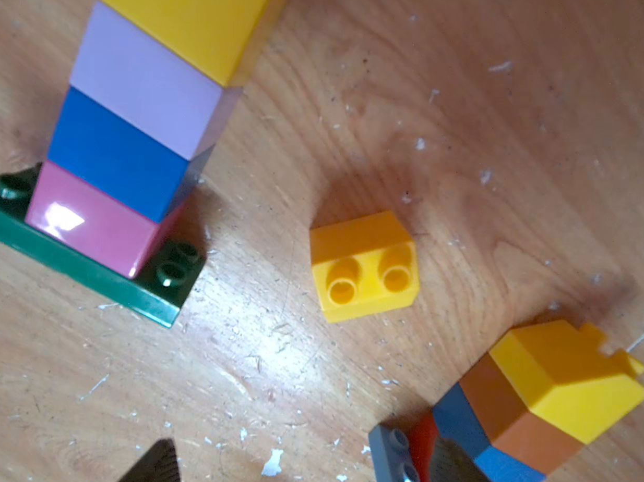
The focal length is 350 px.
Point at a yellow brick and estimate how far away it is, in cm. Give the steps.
Position in the image: (364, 266)
Endpoints: (313, 277), (416, 254)
Apparent span = sqrt((416 - 313)^2 + (277 - 254)^2) = 106 px
Real span ≈ 3.2 cm
Depth = focal length * real span / apparent span = 350 * 3.2 / 106 = 10.6 cm
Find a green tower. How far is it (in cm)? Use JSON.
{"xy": [118, 172], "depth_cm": 9.2}
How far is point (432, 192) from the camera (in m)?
0.127
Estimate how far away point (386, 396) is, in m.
0.164
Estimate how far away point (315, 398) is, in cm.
16.4
